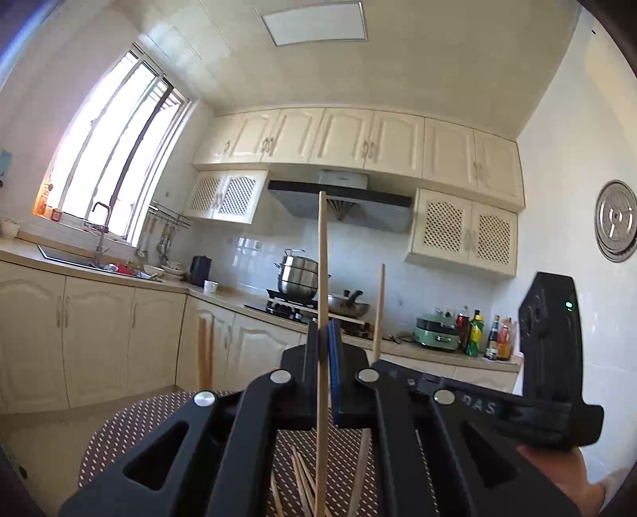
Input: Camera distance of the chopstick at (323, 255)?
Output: 0.146 m
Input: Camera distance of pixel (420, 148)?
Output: 1.377 m
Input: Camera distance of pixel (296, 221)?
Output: 1.964 m
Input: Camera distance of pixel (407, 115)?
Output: 1.436 m
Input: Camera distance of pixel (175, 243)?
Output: 1.865 m
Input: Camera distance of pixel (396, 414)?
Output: 0.058 m
